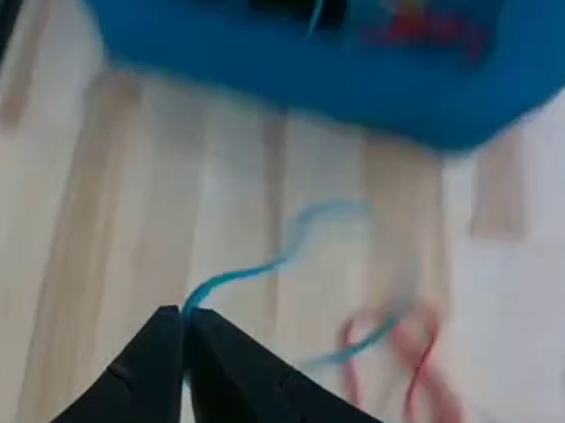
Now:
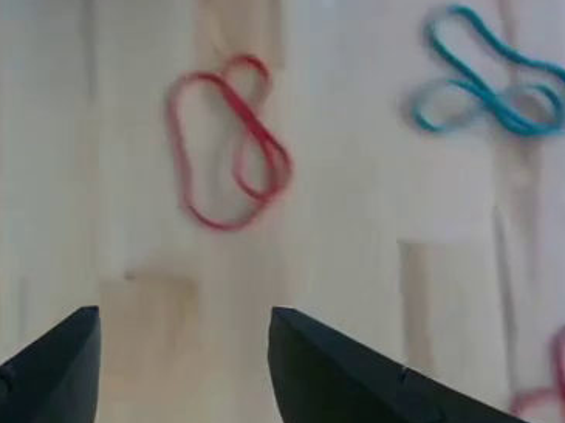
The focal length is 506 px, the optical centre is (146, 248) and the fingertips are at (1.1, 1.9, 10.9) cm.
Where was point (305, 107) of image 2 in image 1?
[473, 360]
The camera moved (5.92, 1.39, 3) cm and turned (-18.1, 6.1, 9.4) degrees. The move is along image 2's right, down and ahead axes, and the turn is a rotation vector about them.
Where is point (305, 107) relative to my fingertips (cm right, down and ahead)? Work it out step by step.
Same point in image 1: (473, 360)
Lens distortion: small
Without the rotation = (473, 360) rotated by (18.1, -6.1, -9.4) degrees = (401, 150)
Shift in x = 401 - 305 = 96 px
Pixels from centre = 401 - 146 = 255 px
Depth = (focal length * move right - pixels from centre * move ahead) / shift = (506 * 5.92 - 255 * 3) / 96 = (2995.52 - 765) / 96 = 2230.52 / 96 = 23.2 cm
Right of the camera = (x - centre x) * depth / focal length = (305 - 146) * 23.2 / 506 = 7.3 cm
Down from the camera = (y - centre y) * depth / focal length = (107 - 248) * 23.2 / 506 = -6.5 cm
From the fingertips = (right, down, depth) - fingertips = (7.3, -6.5, 23.2) - (1.1, 1.9, 10.9) = (6.2, -8.4, 12.3) cm
Between the fingers? no
